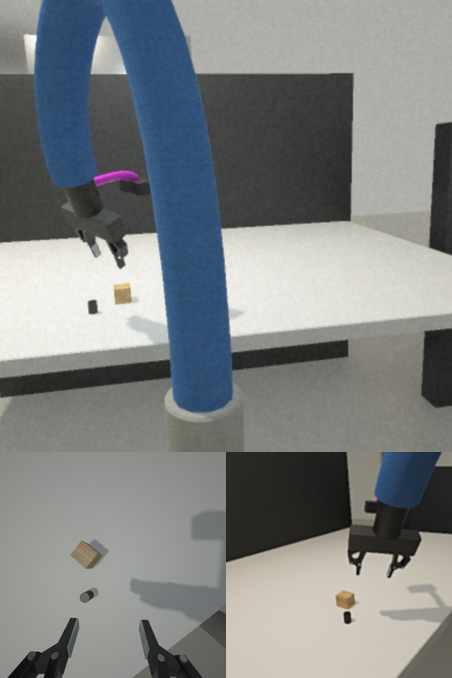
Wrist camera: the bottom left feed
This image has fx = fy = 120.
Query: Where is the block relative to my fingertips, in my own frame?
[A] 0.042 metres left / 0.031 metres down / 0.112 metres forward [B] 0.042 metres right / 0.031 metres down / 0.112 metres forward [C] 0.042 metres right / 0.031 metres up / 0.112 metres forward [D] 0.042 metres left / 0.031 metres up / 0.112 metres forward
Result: [D] 0.042 metres left / 0.031 metres up / 0.112 metres forward
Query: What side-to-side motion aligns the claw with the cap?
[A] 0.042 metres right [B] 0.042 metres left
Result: [B] 0.042 metres left
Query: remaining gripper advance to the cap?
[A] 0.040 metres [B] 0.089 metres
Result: [B] 0.089 metres
